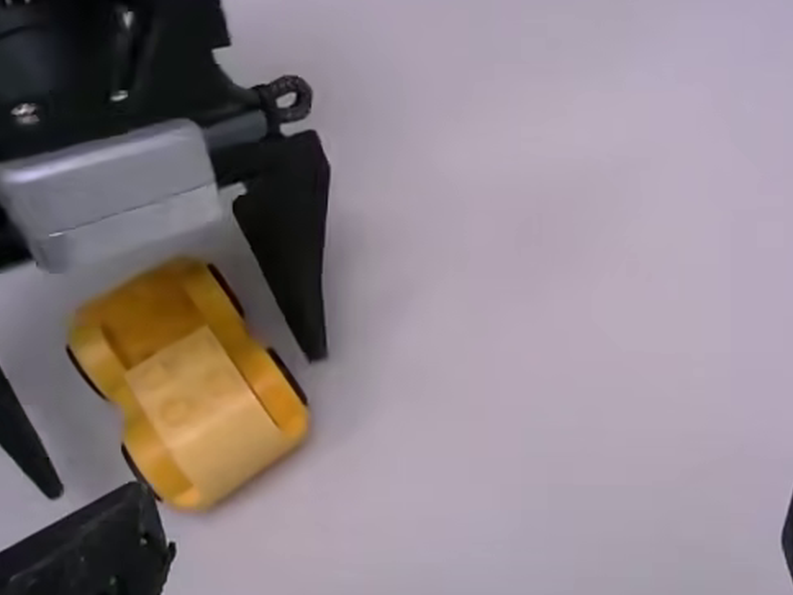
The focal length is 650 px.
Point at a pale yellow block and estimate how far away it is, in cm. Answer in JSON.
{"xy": [215, 413], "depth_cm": 21.1}
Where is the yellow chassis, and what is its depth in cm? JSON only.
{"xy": [133, 322], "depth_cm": 23.7}
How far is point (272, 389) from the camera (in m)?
0.22
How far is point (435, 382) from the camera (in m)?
0.26
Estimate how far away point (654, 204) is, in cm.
31.2
